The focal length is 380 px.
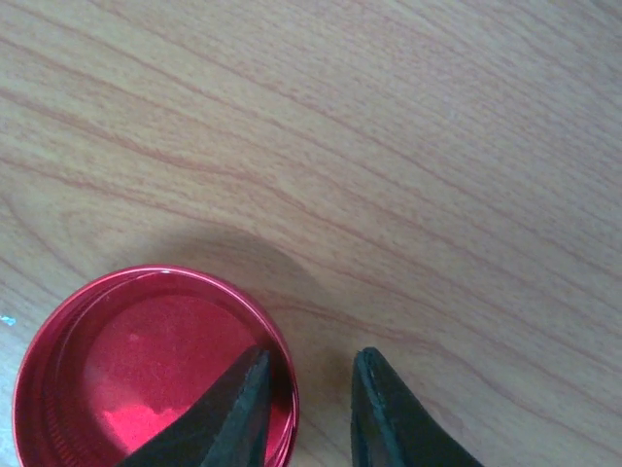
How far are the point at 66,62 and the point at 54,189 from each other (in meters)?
0.03

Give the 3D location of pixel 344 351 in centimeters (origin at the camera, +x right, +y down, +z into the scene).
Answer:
(0.9, 3.1, 9.9)

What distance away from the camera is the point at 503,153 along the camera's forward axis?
0.325 ft

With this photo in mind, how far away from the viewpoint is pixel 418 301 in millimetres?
99

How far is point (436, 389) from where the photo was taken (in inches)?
3.91

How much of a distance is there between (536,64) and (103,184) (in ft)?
0.39

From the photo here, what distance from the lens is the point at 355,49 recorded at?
0.324ft

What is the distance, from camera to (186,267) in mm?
99

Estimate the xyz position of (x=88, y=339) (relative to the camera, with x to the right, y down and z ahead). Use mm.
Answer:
(-55, 26, 94)

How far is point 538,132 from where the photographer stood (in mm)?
99

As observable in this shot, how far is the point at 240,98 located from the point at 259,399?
7.2 cm

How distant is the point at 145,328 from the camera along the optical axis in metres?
0.09

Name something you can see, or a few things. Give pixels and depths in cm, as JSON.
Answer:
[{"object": "red lid", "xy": [126, 379], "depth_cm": 9.5}]

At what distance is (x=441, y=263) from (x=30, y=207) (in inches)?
4.26

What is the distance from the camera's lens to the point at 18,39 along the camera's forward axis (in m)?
0.10
